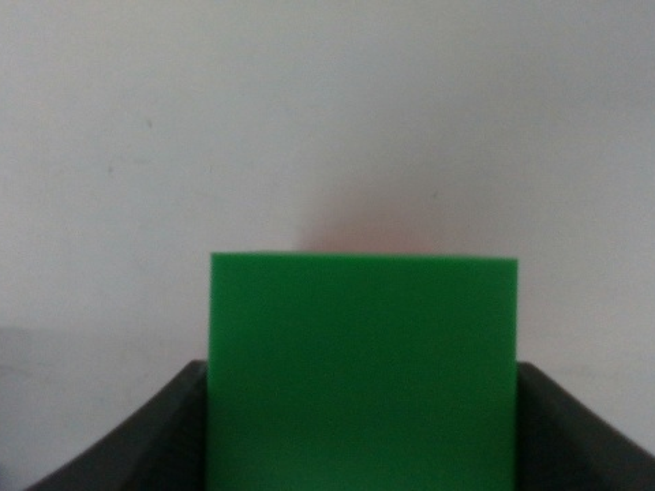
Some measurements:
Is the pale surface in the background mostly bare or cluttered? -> The pale surface is mostly bare.
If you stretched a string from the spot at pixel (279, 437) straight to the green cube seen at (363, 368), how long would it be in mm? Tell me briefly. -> I get 19 mm.
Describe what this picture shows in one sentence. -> A close-up view of a flat-faced green block in front of a plain greyish-white surface, with dark, blurry gripper parts on either side of it.
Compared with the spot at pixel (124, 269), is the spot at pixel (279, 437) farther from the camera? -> No.
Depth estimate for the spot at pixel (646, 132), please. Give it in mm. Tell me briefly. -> 200 mm from the camera.
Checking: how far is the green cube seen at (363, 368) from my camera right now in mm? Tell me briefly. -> About 105 mm from the camera.
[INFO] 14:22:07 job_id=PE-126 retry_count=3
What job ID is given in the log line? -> PE-126
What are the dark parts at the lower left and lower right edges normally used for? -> Gripping and holding objects
